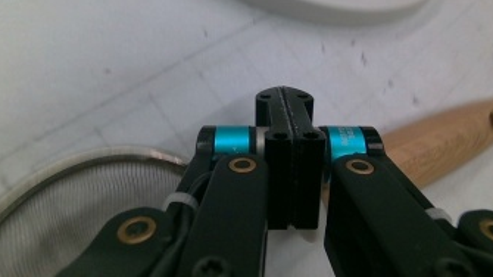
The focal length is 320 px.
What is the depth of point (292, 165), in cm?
7.5
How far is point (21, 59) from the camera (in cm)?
10.0
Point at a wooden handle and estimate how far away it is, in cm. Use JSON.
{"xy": [434, 143], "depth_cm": 11.4}
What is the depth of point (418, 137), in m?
0.114
